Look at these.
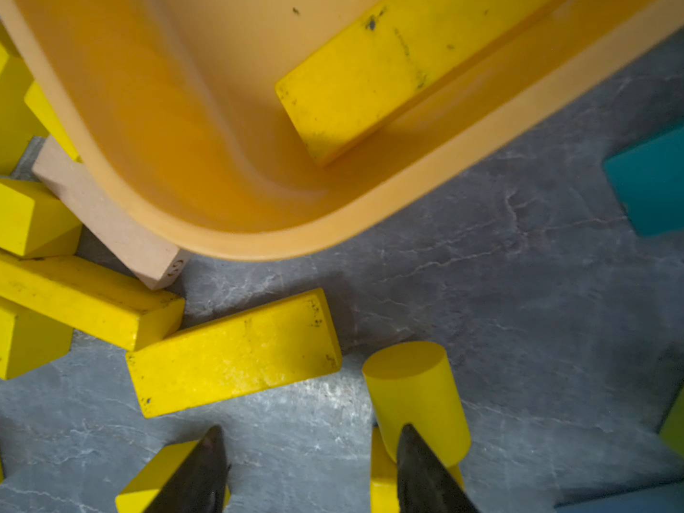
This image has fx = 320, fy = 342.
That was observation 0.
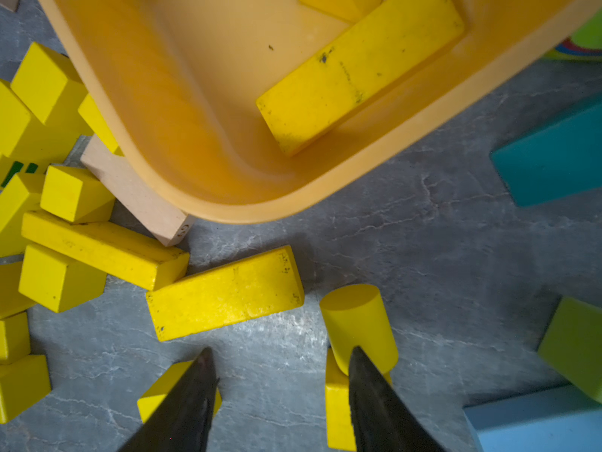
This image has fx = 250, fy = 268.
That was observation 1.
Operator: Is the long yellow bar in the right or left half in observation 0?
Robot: left
